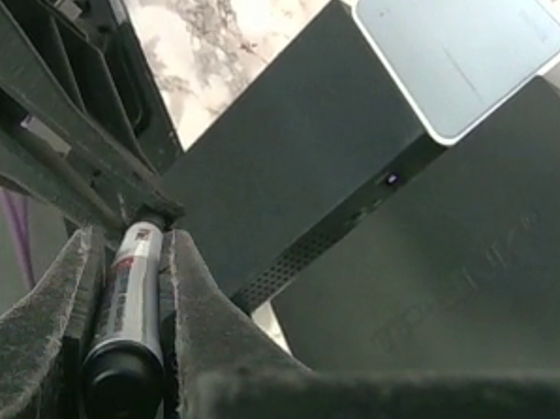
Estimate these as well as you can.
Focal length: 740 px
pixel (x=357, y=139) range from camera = 351 millimetres
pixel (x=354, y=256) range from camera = 337 millimetres
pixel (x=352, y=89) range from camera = 359 millimetres
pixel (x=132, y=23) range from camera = 556 millimetres
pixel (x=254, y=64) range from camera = 449 millimetres
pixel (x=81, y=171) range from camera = 203 millimetres
